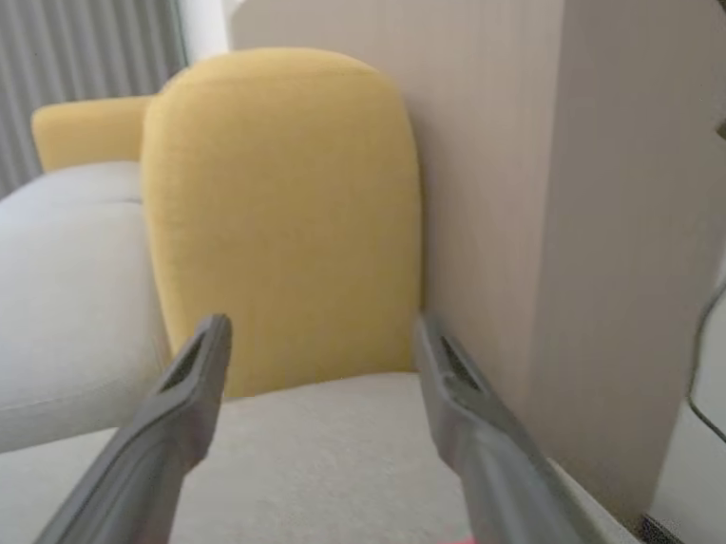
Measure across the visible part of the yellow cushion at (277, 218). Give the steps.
True span ≈ 29.5 cm
Opposite edges: (149, 237), (420, 197)
Span in pixels = √((420 − 149)² + (237 − 197)²) = 274 px
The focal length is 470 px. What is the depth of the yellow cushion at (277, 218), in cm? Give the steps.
Distance from the camera = focal length × true span ÷ span in pixels = 470 × 29.5 ÷ 274 = 50.6 cm
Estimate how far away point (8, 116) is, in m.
3.067
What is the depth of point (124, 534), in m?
0.060
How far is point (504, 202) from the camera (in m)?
0.428
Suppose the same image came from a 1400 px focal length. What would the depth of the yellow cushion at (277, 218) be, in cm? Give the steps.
Distance from the camera = focal length × true span ÷ span in pixels = 1400 × 29.5 ÷ 274 = 150.7 cm
